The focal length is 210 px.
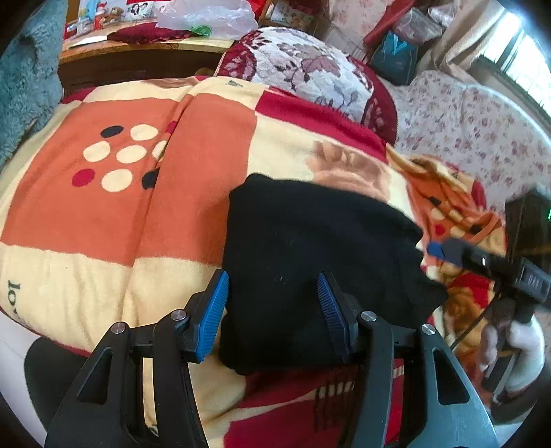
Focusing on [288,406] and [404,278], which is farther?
[404,278]

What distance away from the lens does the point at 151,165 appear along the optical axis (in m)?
0.187

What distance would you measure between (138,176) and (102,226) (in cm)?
6.5

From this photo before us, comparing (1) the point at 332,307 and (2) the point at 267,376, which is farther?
(2) the point at 267,376

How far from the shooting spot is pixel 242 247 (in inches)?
5.36

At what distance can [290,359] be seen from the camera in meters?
0.106

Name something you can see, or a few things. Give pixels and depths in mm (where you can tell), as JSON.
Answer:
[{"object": "floral pillow", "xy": [310, 69], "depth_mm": 406}, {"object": "wooden table", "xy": [138, 59]}, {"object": "window", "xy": [527, 65]}, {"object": "folded black pants", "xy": [310, 248], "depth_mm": 136}]

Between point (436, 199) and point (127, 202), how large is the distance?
1.794 ft

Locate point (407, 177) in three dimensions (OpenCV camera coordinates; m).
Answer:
(0.318, -0.112, 0.420)

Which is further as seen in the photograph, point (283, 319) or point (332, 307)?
point (283, 319)

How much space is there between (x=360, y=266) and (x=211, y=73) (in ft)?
2.388

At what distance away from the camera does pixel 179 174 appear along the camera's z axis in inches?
7.17

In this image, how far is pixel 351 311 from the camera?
8.0 centimetres

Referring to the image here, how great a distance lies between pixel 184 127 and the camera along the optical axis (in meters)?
0.216

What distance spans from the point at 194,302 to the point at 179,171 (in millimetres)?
139

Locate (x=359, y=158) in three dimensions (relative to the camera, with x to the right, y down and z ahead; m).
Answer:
(0.143, -0.111, 0.317)

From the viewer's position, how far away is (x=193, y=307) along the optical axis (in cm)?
8.3

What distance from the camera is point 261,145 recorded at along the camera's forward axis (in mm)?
250
